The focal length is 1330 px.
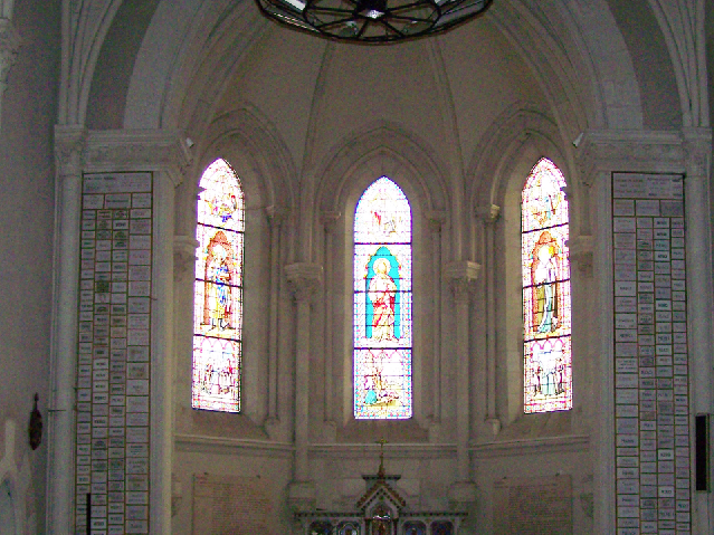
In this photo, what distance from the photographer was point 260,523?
25.5 meters

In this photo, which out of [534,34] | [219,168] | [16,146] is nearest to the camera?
[16,146]

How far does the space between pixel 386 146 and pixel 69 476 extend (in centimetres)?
1117

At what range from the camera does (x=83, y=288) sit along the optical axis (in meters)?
20.3

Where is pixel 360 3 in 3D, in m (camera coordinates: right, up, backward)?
(0.04, 2.92, -14.89)

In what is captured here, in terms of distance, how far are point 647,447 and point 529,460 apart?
18.8ft

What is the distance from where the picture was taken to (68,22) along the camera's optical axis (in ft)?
66.5

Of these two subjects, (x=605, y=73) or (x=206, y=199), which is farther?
(x=206, y=199)

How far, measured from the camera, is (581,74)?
2108cm

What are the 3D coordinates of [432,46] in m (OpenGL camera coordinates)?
(1.51, 4.38, -26.55)

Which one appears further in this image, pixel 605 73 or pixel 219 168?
pixel 219 168

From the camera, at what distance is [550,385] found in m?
25.7

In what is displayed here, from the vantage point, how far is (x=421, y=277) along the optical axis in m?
27.6

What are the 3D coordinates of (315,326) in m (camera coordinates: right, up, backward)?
(-0.84, -1.21, -27.30)

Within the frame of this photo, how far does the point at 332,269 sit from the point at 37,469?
32.4 feet

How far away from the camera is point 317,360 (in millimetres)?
27206

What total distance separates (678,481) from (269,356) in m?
10.0

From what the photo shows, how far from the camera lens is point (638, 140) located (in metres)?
20.3

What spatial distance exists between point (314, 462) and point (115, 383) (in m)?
7.44

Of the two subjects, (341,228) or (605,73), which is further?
(341,228)

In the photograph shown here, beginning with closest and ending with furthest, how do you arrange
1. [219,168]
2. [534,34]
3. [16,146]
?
[16,146] < [534,34] < [219,168]

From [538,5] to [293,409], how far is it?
954 cm

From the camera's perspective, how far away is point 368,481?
25333 mm
